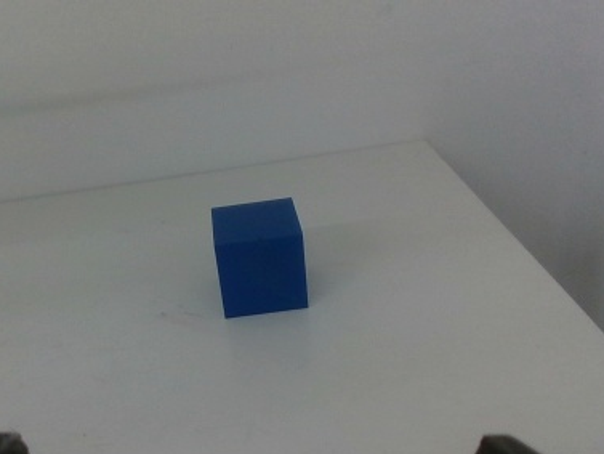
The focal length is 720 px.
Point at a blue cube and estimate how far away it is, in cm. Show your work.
Pixel: (258, 235)
Endpoints: (253, 202), (268, 312)
Apparent size = √((268 - 253)² + (312 - 202)²) = 111 px
Physical size ≈ 6.9 cm
Distance = focal length × physical size / apparent size = 720 × 6.9 / 111 = 44.8 cm
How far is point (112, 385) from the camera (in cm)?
39.4
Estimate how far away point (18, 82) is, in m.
0.592
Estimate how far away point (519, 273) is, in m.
0.441
